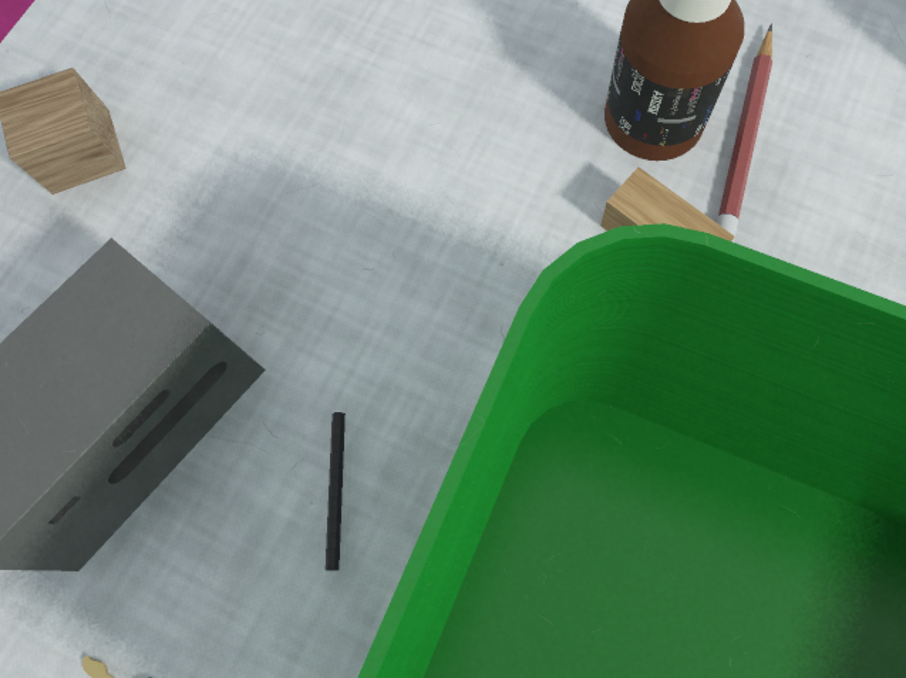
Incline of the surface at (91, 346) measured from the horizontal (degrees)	0
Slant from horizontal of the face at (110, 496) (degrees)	90
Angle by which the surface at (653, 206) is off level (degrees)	0
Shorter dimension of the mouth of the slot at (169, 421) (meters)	0.013
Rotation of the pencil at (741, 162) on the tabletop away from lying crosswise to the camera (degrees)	72
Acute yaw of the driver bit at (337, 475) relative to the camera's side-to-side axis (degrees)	90
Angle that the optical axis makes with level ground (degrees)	73
